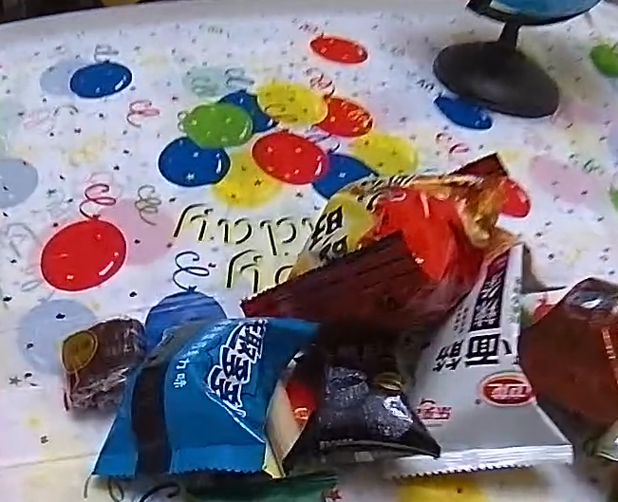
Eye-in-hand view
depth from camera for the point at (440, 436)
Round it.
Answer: The depth is 26 cm.
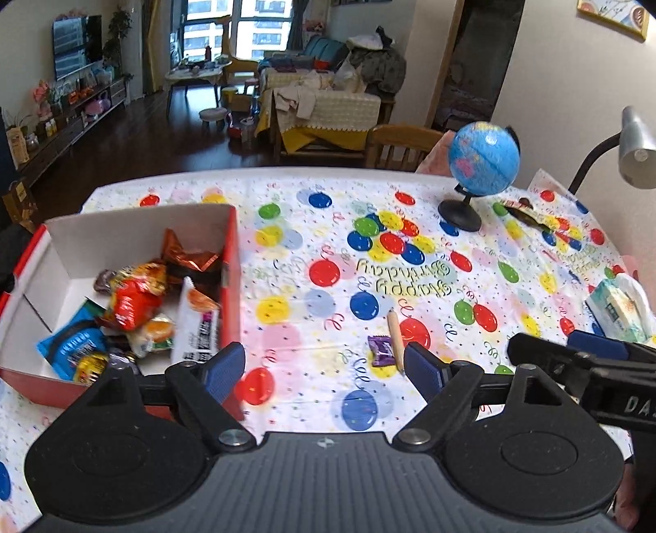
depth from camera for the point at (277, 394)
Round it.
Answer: The depth is 29 cm.
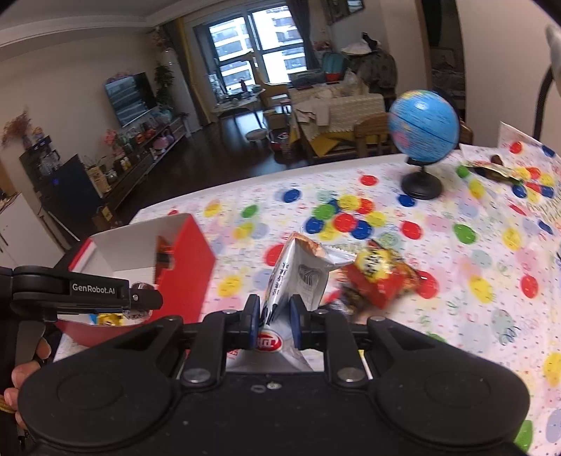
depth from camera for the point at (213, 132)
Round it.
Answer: The depth is 399 cm.
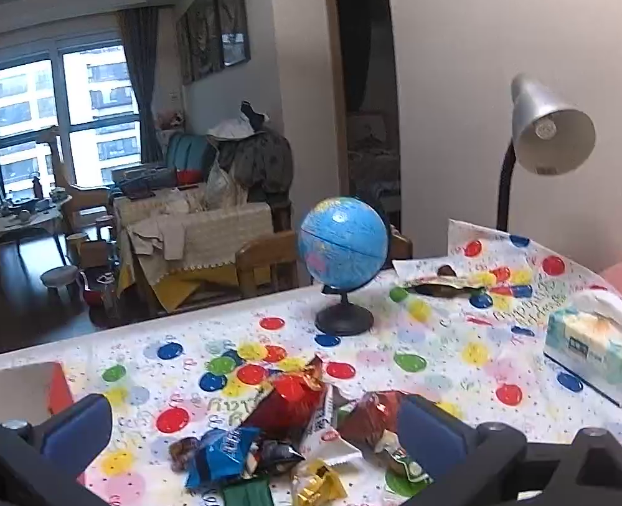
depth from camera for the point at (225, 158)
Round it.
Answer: The depth is 250 cm.
